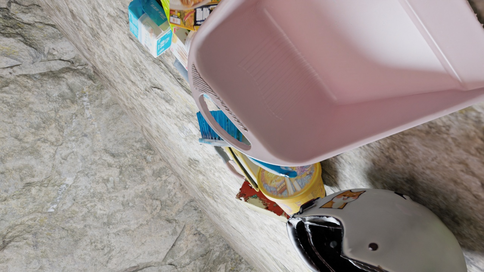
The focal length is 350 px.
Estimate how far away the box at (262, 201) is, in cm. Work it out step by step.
Endpoints: (239, 188), (285, 222)
Real size ≈ 14.3 cm
Apparent size = sqrt((285 - 239)^2 + (222 - 188)^2) = 57 px
Distance = focal length * real size / apparent size = 350 * 14.3 / 57 = 87.8 cm
